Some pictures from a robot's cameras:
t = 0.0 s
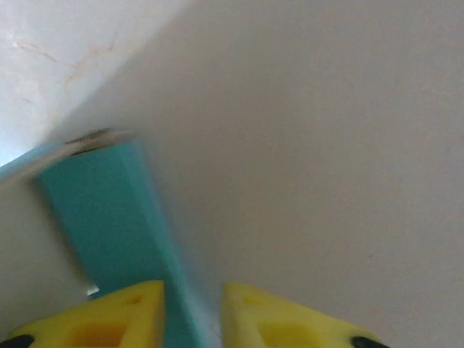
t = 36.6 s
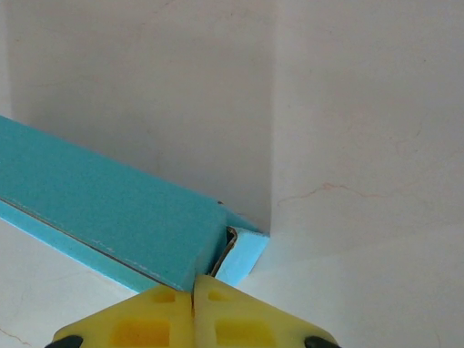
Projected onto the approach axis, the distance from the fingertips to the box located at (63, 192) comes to two centimetres.
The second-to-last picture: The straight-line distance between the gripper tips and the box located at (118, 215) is three centimetres.
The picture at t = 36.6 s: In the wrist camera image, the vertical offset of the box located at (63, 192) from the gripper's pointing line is two centimetres up.
